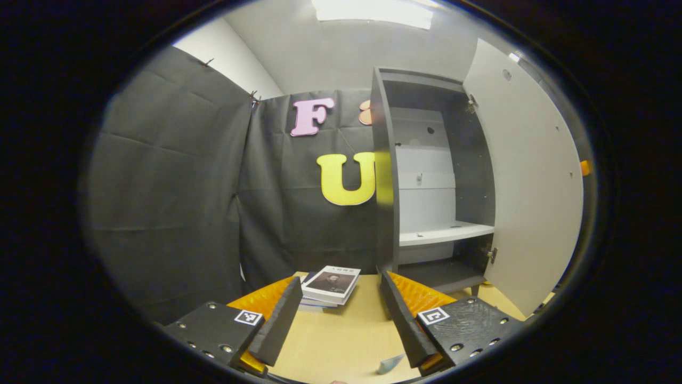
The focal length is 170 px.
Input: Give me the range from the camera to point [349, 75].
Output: 182.6 cm
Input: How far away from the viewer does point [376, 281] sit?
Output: 74.4 cm
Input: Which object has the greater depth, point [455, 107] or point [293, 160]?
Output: point [293, 160]
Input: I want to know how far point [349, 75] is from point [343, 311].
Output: 273.3 cm
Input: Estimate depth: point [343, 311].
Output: 50.0 cm
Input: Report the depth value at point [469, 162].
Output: 54.4 cm
